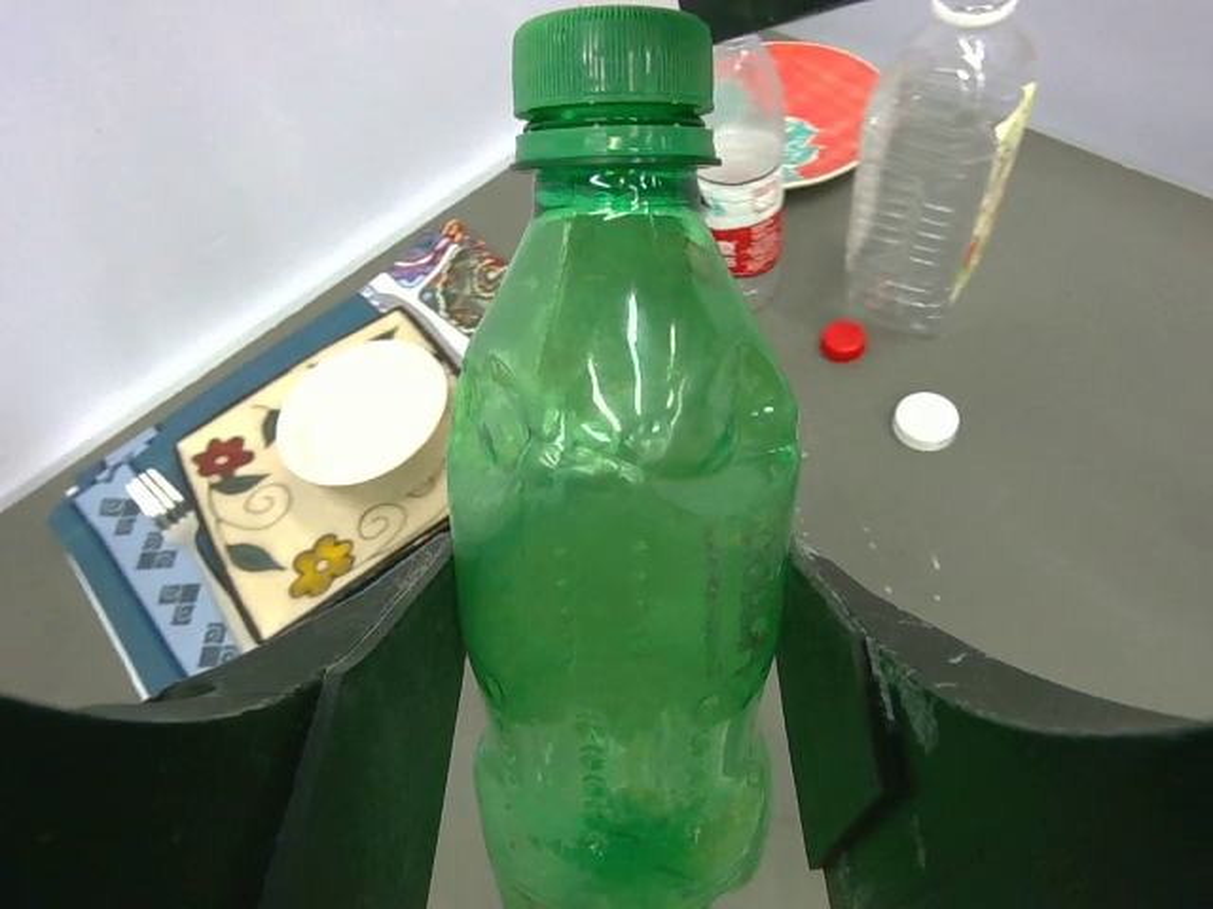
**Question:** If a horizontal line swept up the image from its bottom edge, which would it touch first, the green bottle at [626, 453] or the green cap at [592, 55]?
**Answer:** the green bottle

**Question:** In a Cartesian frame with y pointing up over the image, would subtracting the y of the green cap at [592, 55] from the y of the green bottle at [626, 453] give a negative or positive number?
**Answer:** negative

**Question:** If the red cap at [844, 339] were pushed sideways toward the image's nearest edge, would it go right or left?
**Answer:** right

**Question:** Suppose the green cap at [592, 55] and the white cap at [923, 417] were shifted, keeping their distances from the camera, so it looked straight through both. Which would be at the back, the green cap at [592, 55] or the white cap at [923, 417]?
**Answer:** the white cap

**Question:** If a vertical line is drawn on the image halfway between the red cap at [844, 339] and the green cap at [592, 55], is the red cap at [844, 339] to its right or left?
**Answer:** right

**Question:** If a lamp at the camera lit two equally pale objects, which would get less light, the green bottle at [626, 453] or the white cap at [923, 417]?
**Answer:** the white cap

